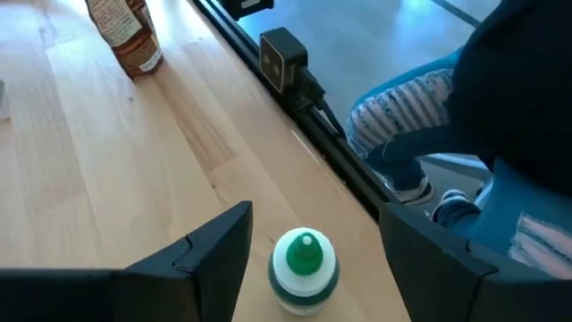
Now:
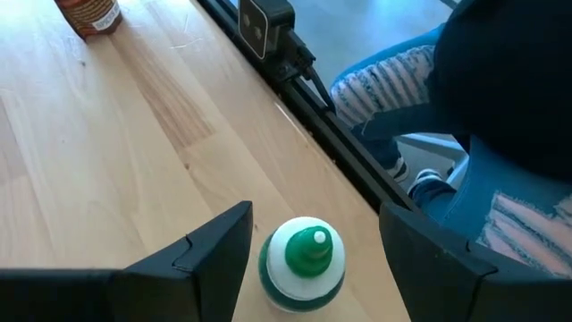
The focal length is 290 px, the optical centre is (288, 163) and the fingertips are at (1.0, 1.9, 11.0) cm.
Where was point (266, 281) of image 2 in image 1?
[274, 282]
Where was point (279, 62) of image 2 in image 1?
[295, 94]
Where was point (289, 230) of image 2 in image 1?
[289, 237]
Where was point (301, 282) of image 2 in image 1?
[300, 279]
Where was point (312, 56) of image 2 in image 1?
[322, 90]
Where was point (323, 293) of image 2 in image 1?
[320, 289]
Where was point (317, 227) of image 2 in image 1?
[306, 233]
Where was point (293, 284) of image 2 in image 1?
[294, 282]
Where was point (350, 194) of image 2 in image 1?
[358, 212]
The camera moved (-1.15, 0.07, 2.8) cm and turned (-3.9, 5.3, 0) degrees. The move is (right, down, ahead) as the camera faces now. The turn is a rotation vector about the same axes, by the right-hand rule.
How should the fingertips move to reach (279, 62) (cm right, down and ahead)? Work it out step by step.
Same point in image 1: (295, 94)
Lens distortion: small
With the camera's turn undone = (295, 94) rotated by (3.9, -5.3, 0) degrees = (268, 73)
Parallax in x = 268 − 279 = -11 px
Pixels from centre = 268 − 288 = -20 px
Depth = (focal length × move right − pixels from centre × move ahead) / parallax = (290 × (-1.15) − (-20) × 2.8) / (-11) = (-333.5 − (-56)) / (-11) = -277.5 / (-11) = 25.2 cm
Right of the camera = (x − centre x) × depth / focal length = (279 − 288) × 25.2 / 290 = -0.8 cm
Down from the camera = (y − centre y) × depth / focal length = (62 − 163) × 25.2 / 290 = -8.8 cm
Offset = (right, down, depth) − fingertips = (-0.8, -8.8, 25.2) − (1.0, 1.9, 11.0) = (-1.8, -10.7, 14.2) cm
Between the fingers? no
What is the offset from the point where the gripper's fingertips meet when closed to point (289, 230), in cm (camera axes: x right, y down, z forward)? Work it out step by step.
Same point in image 1: (289, 237)
Lens distortion: small
With the camera's turn undone = (289, 237) rotated by (3.9, -5.3, 0) degrees = (262, 217)
Parallax in x = 262 − 289 = -27 px
Pixels from centre = 262 − 288 = -26 px
Depth = (focal length × move right − pixels from centre × move ahead) / parallax = (290 × (-1.15) − (-26) × 2.8) / (-27) = (-333.5 − (-72.8)) / (-27) = -260.7 / (-27) = 9.7 cm
Right of the camera = (x − centre x) × depth / focal length = (289 − 288) × 9.7 / 290 = 0.0 cm
Down from the camera = (y − centre y) × depth / focal length = (230 − 163) × 9.7 / 290 = 2.2 cm
Offset = (right, down, depth) − fingertips = (0.0, 2.2, 9.7) − (1.0, 1.9, 11.0) = (-1.0, 0.3, -1.3) cm
Between the fingers? yes
